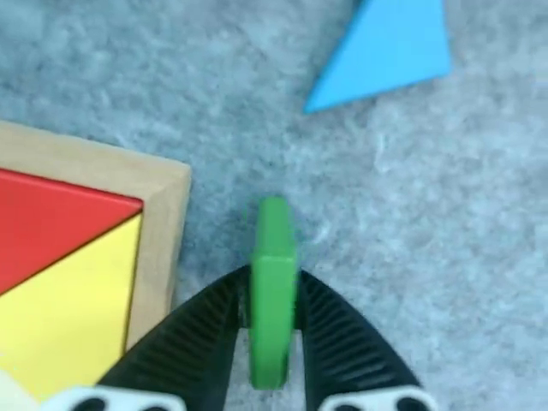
- Quick check: how far is the point at (144,30) from the square wooden tray located at (167,184)? (in millimeters)
- Approximately 37mm
- Which one's nearer, the point at (222,85) or the point at (378,306)?
- The point at (222,85)
- How far does the square wooden tray located at (167,184) lie from the point of view of this shot? (in millimeters)
- Approximately 98mm
